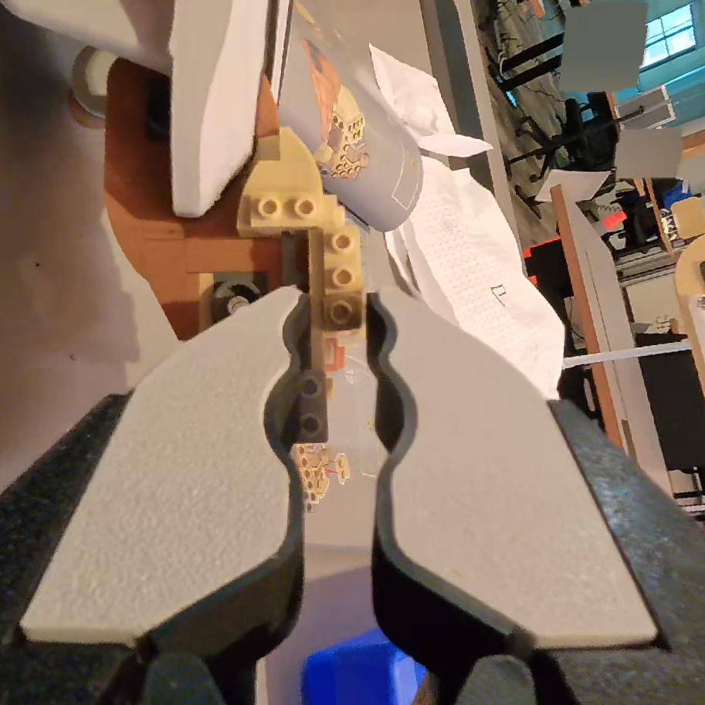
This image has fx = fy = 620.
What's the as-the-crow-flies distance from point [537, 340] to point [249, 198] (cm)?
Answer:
approx 36.4cm
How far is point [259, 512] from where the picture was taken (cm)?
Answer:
Its depth is about 7.7cm.
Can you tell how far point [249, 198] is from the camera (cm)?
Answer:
Around 13.9cm.
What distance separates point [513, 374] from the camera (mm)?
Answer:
Point [513, 374] sits about 102mm away.
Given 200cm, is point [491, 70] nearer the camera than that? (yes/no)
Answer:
no
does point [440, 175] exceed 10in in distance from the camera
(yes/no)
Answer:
yes
